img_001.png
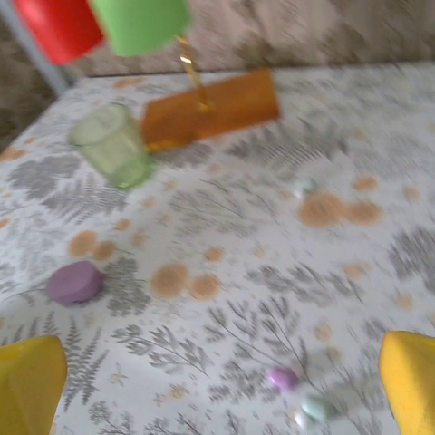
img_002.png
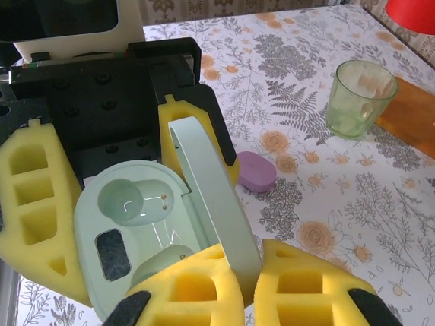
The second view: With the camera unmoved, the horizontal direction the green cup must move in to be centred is left.
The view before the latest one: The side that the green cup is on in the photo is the left.
